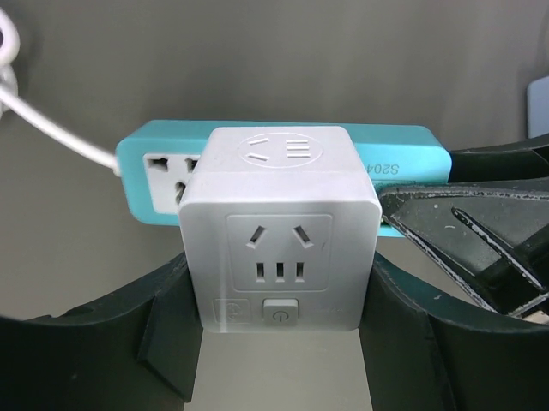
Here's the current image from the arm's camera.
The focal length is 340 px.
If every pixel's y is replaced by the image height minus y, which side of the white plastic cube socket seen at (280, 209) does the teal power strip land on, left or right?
right
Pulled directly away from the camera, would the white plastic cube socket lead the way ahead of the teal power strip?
no
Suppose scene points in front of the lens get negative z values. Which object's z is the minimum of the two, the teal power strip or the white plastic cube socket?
the teal power strip
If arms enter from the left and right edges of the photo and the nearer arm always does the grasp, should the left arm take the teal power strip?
no
